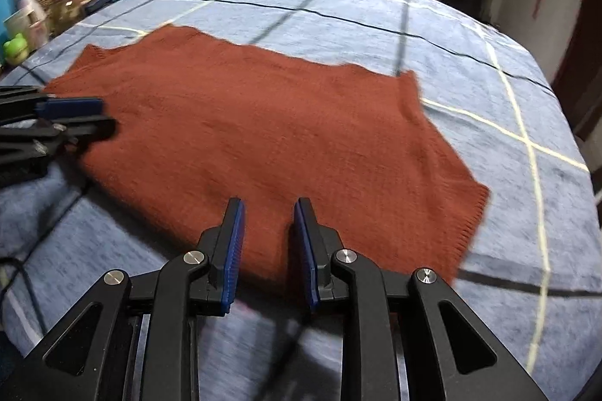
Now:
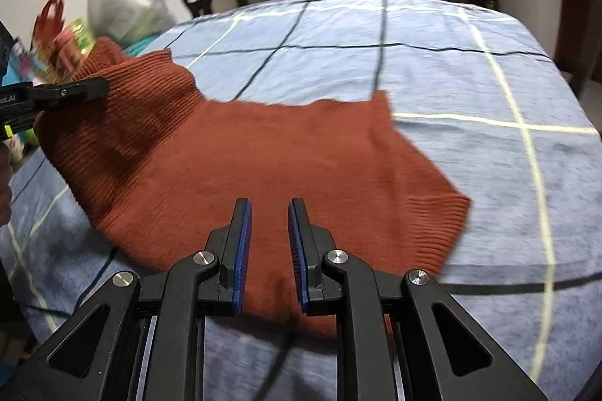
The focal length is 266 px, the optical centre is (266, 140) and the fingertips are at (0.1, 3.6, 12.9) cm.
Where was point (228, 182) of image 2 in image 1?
[242, 122]
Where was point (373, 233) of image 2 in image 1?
[407, 203]
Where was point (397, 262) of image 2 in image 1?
[431, 238]
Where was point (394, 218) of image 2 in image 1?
[427, 194]
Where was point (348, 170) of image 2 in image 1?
[378, 136]
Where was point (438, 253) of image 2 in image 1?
[466, 236]
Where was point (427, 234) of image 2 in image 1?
[456, 215]
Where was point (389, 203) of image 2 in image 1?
[421, 178]
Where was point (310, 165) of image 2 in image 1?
[337, 123]
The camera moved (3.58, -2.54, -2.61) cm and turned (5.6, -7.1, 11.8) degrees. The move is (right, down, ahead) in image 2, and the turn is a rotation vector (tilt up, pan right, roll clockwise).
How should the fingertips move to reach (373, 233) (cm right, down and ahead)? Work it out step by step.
In image 1: (407, 203)
Lens distortion: too large to triangulate
Estimated depth ≈ 14.1 cm
Right of the camera ≈ 6.3 cm
Down from the camera ≈ 5.5 cm
From the fingertips = (right, down, depth) - fingertips = (6.3, 5.5, 14.1) - (0.1, 3.6, 12.9) = (6.2, 1.9, 1.2) cm
Would closing now pinch that exact spot? no
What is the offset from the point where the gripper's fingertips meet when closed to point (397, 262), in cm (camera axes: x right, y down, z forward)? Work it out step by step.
In image 1: (431, 238)
Lens distortion: too large to triangulate
Estimated depth ≈ 11.8 cm
Right of the camera ≈ 6.9 cm
Down from the camera ≈ 6.5 cm
From the fingertips = (right, down, depth) - fingertips = (6.9, 6.5, 11.8) - (0.1, 3.6, 12.9) = (6.8, 2.9, -1.1) cm
Would closing now pinch that exact spot? no
